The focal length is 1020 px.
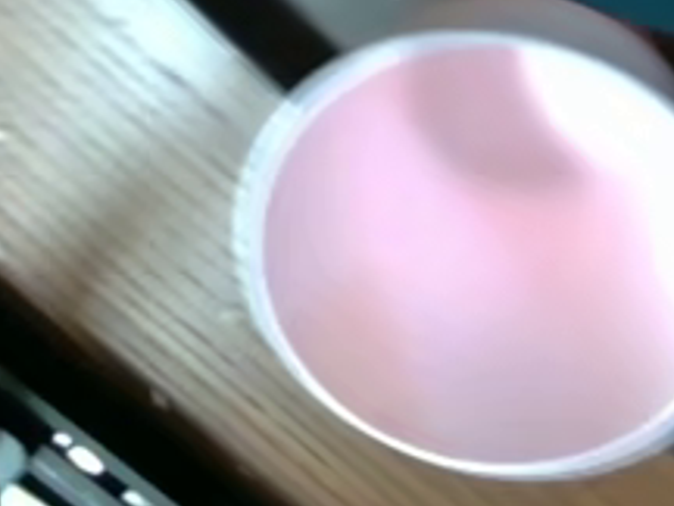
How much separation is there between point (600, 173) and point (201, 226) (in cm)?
10.3

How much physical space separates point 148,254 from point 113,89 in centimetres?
4.7

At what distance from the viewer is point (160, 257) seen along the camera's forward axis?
0.273m

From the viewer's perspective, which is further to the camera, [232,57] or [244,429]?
[244,429]

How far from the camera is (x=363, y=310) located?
0.177 metres

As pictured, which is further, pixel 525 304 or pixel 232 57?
pixel 232 57

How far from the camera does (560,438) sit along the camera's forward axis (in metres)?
0.169

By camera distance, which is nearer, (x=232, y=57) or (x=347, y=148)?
(x=347, y=148)

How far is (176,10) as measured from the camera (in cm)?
23.7

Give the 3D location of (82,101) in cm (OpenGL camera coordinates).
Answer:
(-6.5, 3.9, -25.5)

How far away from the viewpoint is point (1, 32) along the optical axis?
0.821ft

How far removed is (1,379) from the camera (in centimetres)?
28.2

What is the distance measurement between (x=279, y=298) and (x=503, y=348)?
42mm

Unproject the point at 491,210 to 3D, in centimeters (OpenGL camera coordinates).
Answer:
(3.3, 0.9, -21.7)

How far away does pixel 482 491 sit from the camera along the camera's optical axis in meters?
0.287

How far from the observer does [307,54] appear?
0.767ft

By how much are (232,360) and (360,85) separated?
0.488ft

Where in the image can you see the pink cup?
[497, 245]
